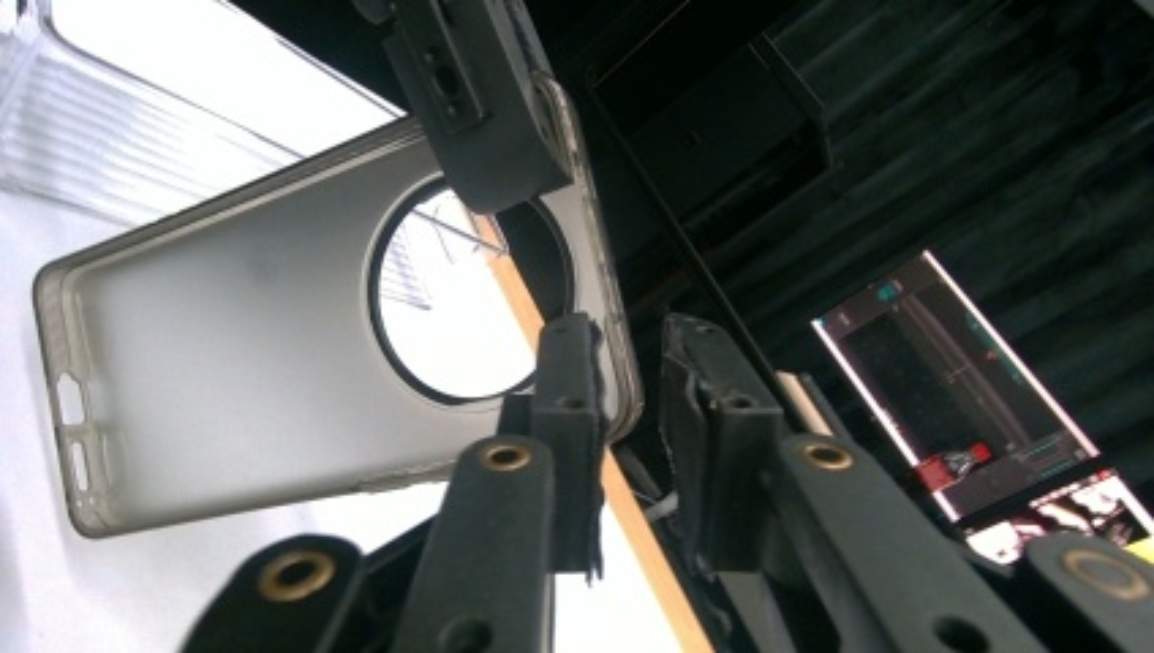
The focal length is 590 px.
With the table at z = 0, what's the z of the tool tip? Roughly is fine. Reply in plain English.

The drop is 18 centimeters.

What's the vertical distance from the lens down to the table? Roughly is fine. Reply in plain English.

It's 22 centimeters up.

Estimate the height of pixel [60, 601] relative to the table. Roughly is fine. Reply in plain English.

Its height is 0 centimeters.

